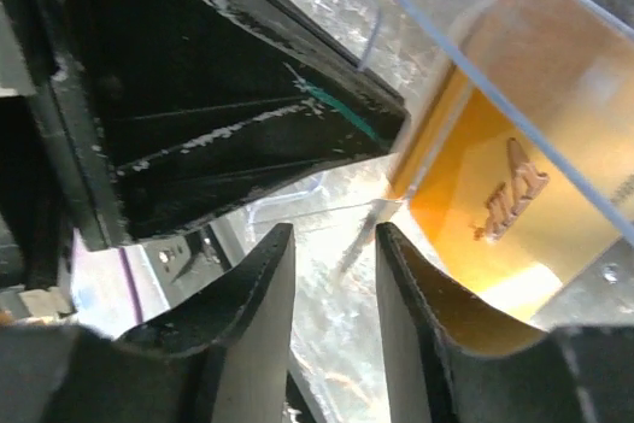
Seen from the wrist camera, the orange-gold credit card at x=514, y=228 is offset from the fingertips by 2 inches right.
